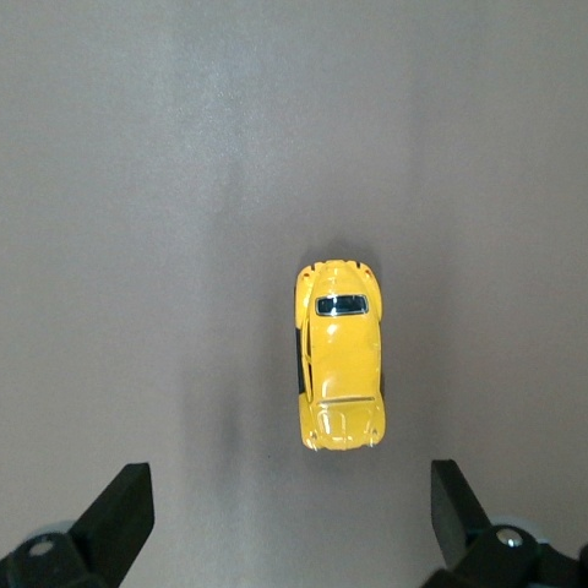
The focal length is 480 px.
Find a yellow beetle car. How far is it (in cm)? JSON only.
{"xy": [337, 290], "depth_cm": 25.3}
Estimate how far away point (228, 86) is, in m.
0.255
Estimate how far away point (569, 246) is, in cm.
28.4
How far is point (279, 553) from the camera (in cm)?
29.8
